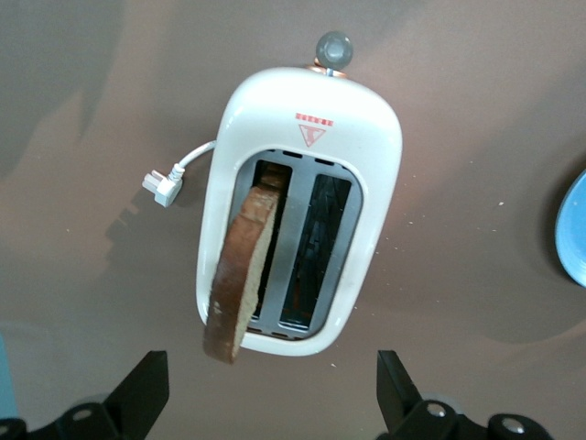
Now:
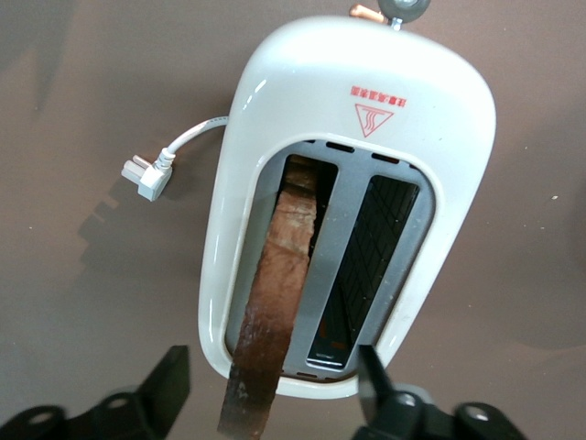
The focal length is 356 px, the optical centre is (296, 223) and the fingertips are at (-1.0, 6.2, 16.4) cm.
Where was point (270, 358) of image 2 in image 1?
[234, 285]
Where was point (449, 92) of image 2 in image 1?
[362, 116]
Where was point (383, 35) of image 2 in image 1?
[318, 80]
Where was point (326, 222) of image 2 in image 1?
[286, 209]
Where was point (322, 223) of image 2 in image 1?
[284, 209]
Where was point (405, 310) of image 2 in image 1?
[349, 277]
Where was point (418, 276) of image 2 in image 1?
[357, 249]
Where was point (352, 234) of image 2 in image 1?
[306, 220]
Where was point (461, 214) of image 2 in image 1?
[384, 203]
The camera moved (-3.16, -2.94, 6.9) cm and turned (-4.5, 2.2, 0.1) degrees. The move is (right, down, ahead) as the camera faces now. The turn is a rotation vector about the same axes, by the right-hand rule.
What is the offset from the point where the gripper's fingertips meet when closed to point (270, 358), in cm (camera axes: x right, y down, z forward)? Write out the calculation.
In image 1: (234, 285)
Lens distortion: small
Corrected for the turn = (234, 285) rotated by (4.5, -2.2, -0.1) degrees = (221, 257)
Disparity in y = 257 - 358 = -101 px
Pixels from centre = 257 - 223 = 34 px
Depth = (focal length * move down - pixels from centre * move ahead) / disparity = (356 * (-2.94) - 34 * 6.9) / (-101) = (-1046.64 - 234.6) / (-101) = -1281.24 / (-101) = 12.7 cm
Right of the camera = (x - centre x) * depth / focal length = (270 - 296) * 12.7 / 356 = -0.9 cm
Down from the camera = (y - centre y) * depth / focal length = (358 - 223) * 12.7 / 356 = 4.8 cm
From the fingertips = (right, down, depth) - fingertips = (-0.9, 4.8, 12.7) - (-1.0, 6.2, 16.4) = (0.1, -1.4, -3.7) cm
Between the fingers? maybe
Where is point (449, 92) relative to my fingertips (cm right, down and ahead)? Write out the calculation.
In image 1: (362, 116)
Lens distortion: small
Corrected for the turn = (362, 116) rotated by (4.5, -2.2, -0.1) degrees = (349, 85)
Disparity in x = 349 - 449 = -100 px
Pixels from centre = 349 - 296 = 53 px
Depth = (focal length * move right - pixels from centre * move ahead) / disparity = (356 * (-3.16) - 53 * 6.9) / (-100) = (-1124.96 - 365.7) / (-100) = -1490.66 / (-100) = 14.9 cm
Right of the camera ~ 6.5 cm
Down from the camera ~ -5.6 cm
From the fingertips = (right, down, depth) - fingertips = (6.5, -5.6, 14.9) - (-1.0, 6.2, 16.4) = (7.5, -11.8, -1.5) cm
Between the fingers? no
